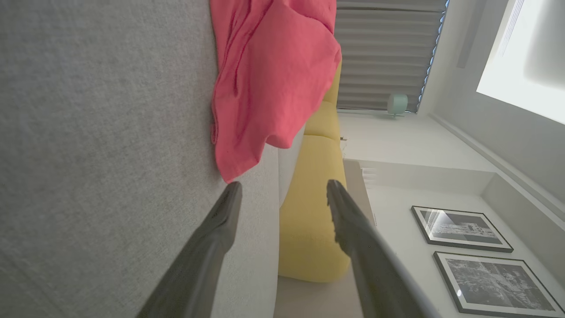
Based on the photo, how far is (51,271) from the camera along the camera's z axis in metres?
0.097

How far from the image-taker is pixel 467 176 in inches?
78.81

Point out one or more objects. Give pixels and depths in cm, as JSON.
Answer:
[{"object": "garment", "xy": [269, 80], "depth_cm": 17.1}]

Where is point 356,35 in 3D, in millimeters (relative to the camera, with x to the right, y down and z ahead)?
(1114, -2009, 3194)

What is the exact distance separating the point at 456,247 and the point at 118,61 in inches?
79.26

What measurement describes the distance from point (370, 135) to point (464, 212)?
4.172ft

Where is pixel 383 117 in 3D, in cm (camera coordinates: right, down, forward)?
(156.1, -79.2, 333.1)

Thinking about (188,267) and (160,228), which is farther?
(160,228)

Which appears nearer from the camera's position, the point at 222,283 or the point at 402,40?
the point at 222,283

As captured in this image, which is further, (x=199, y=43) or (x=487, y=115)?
(x=487, y=115)

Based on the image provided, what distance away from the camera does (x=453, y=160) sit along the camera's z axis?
2.146 meters

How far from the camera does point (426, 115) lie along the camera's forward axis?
3545 mm

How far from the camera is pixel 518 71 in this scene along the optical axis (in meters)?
2.212

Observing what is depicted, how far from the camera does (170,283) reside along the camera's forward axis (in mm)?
60

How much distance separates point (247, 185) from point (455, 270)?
166.8 centimetres

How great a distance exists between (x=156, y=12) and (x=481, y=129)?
3427mm

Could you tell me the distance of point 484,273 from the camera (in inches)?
51.48

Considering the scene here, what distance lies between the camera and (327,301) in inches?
37.35
